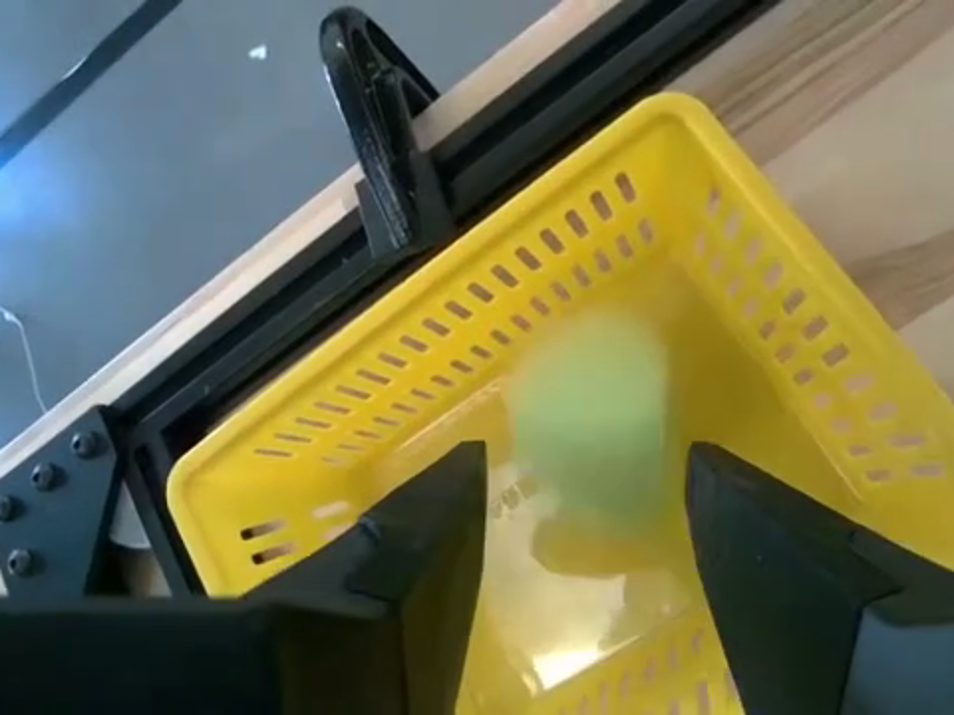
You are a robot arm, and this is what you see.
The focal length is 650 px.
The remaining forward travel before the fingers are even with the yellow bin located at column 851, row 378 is 28mm.
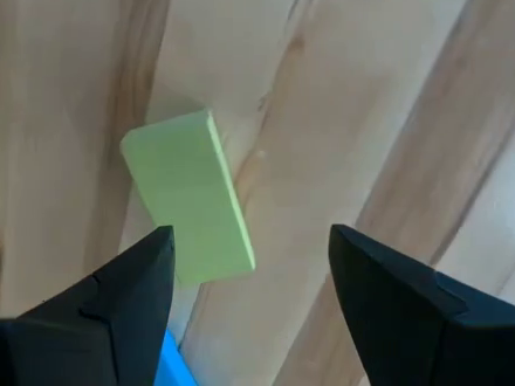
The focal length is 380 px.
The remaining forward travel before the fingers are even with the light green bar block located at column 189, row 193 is 18mm.
